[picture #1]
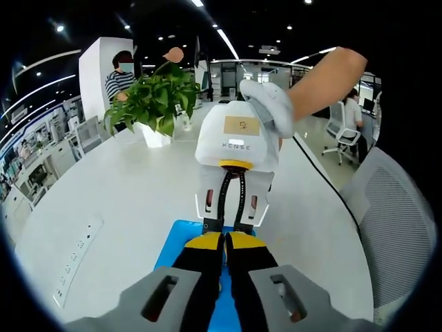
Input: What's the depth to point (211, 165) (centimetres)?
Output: 12.7
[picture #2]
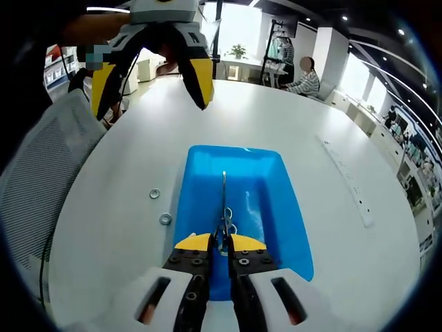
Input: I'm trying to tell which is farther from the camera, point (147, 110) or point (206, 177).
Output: point (147, 110)
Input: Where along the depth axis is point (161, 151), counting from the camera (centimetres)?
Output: 24.6
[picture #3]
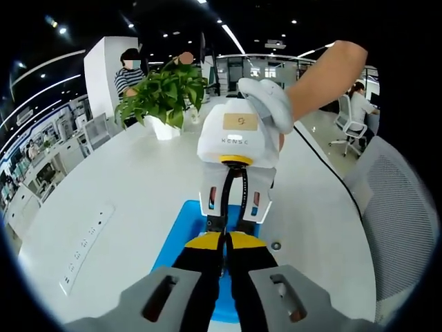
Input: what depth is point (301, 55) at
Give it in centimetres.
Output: 374.4
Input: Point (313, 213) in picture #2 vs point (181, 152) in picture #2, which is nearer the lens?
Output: point (313, 213) in picture #2
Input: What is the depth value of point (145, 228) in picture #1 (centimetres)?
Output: 24.4
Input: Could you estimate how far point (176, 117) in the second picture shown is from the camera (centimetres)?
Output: 33.4
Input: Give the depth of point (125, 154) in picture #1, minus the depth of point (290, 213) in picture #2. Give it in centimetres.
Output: 39.4
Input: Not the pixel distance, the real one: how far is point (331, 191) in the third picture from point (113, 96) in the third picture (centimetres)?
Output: 323.4
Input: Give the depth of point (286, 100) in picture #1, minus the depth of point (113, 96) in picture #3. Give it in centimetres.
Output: -186.1
